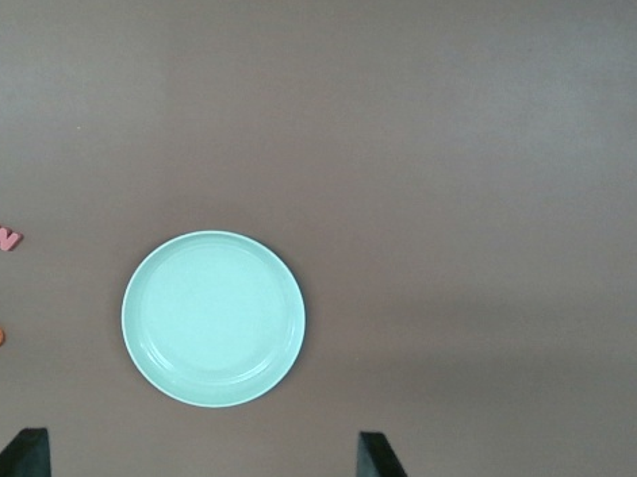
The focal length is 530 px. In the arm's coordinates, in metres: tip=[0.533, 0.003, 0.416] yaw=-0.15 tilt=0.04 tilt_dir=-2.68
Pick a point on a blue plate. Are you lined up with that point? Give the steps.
Blue plate: pixel (214, 311)
Going straight down, the gripper lands at: (241, 256)
Offset right in the picture ≈ -0.031 m
Offset up in the picture ≈ -0.062 m
Picture right, in the arm's axes = (cos(yaw), sin(yaw)) = (cos(-0.15), sin(-0.15)) = (0.989, -0.149)
Picture up, in the arm's axes = (-sin(yaw), cos(yaw)) = (0.149, 0.989)
Move = offset right × picture right + offset up × picture up = -0.031 × (0.989, -0.149) + (-0.062) × (0.149, 0.989) = (-0.040, -0.057) m
Goal = tip + move = (0.533, 0.003) + (-0.040, -0.057) = (0.493, -0.054) m
Distance to move = √((-0.040)² + (-0.057)²) = 0.070 m
Lined up (within 0.02 m)? 0.070 ≥ 0.02, so no
